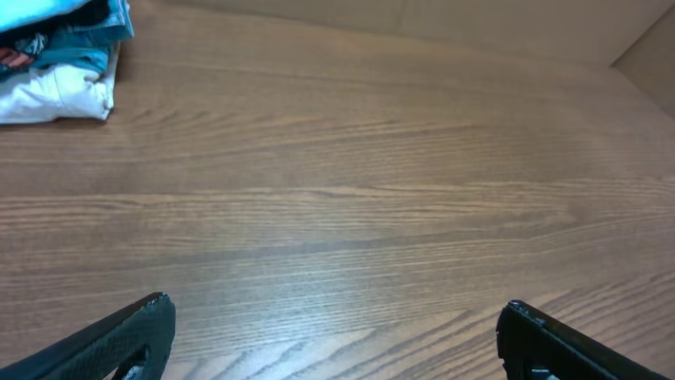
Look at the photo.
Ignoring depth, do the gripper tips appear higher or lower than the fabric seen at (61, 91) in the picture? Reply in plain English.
In the picture, the gripper tips appear lower than the fabric seen at (61, 91).
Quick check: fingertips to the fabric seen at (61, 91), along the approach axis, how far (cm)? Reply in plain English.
Something like 26.5 cm.
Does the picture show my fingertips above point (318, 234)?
No.
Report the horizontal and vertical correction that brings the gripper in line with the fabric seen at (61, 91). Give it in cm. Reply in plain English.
About 26.8 cm left and 1.5 cm up.
